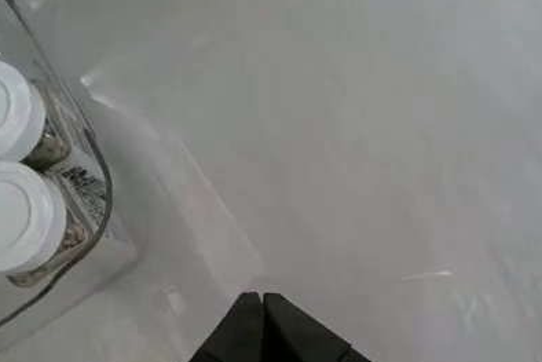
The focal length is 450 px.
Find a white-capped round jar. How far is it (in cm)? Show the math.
Location: (4, 212)
Opposite edges: (1, 271), (11, 163)
Span in pixels = √((11 - 1)² + (271 - 163)²) = 108 px
Physical span ≈ 4.2 cm
Depth = focal length × physical span / span in pixels = 450 × 4.2 / 108 = 17.5 cm
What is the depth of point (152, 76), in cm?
29.6
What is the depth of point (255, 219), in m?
0.28
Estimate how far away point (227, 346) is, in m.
0.07
